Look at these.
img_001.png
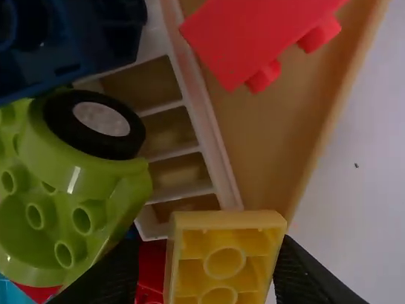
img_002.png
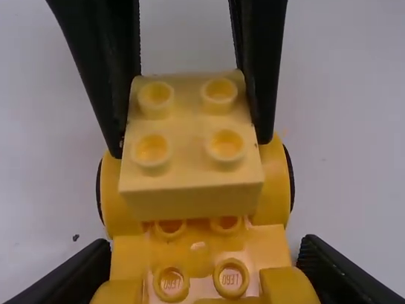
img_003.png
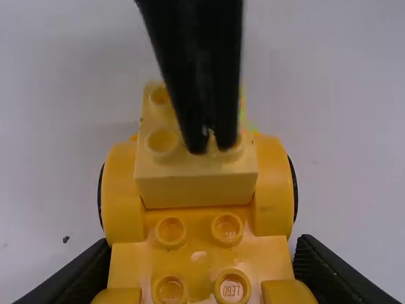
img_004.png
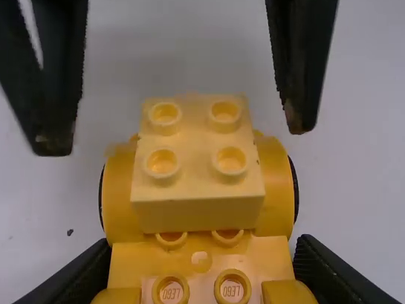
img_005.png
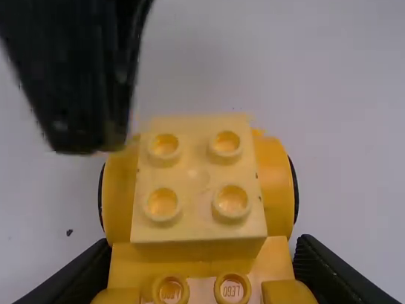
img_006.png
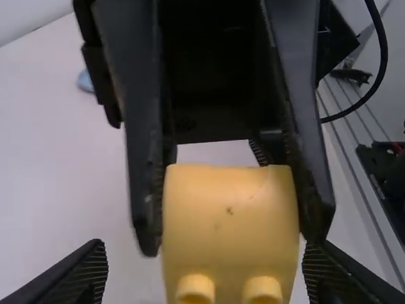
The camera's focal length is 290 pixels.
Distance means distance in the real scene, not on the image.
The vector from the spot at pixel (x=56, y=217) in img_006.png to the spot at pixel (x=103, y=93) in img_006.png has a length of 0.236m.
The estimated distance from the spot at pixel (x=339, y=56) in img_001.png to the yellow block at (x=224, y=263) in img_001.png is 0.071m.
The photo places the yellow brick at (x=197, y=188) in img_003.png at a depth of 0.076m.
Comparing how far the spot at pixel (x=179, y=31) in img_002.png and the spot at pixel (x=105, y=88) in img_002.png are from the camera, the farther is the spot at pixel (x=179, y=31) in img_002.png.
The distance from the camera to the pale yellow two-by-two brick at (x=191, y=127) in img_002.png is 0.073m.
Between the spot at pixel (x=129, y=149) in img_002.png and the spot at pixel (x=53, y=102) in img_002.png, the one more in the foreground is the spot at pixel (x=129, y=149) in img_002.png.
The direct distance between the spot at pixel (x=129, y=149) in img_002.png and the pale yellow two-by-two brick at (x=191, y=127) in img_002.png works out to 0.016m.
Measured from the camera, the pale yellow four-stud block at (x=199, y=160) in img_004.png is 0.076m away.
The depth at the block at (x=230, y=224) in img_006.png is 0.065m.
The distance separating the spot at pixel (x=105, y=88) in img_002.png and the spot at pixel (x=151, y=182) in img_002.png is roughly 0.024m.
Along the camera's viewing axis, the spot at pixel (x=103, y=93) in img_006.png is 0.124m out.
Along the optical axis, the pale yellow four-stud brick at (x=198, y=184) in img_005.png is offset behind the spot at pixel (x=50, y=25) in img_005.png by 0.031m.
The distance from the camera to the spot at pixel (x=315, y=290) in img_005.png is 0.061m.
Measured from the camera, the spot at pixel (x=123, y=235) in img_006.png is 0.311m away.
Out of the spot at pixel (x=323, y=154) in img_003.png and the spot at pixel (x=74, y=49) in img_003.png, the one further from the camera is the spot at pixel (x=74, y=49) in img_003.png.
